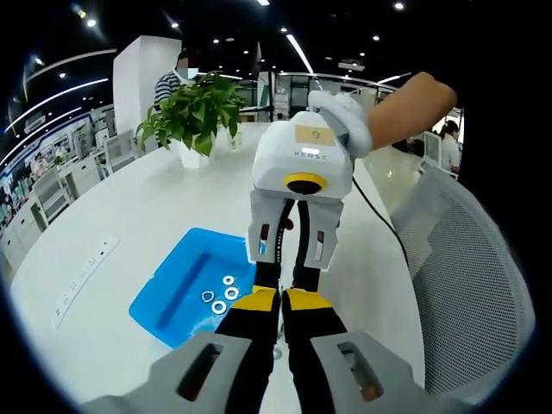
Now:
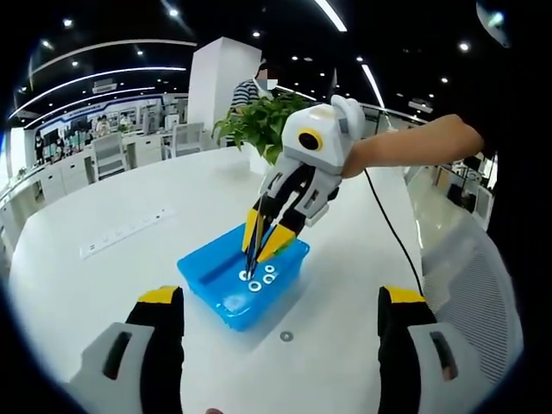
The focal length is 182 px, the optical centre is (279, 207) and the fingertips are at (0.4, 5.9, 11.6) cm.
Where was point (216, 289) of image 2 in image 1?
[179, 325]
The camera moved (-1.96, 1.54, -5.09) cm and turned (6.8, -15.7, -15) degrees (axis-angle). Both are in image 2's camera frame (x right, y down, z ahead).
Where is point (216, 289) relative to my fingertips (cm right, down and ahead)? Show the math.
Match in image 1: (179, 325)
Lens distortion: too large to triangulate
Depth ≈ 24.1 cm
Right of the camera ≈ -9.4 cm
Down from the camera ≈ 12.2 cm
Offset = (right, down, depth) − fingertips = (-9.4, 12.2, 24.1) − (0.4, 5.9, 11.6) = (-9.8, 6.3, 12.5) cm
Would the fingertips close on that exact spot? no
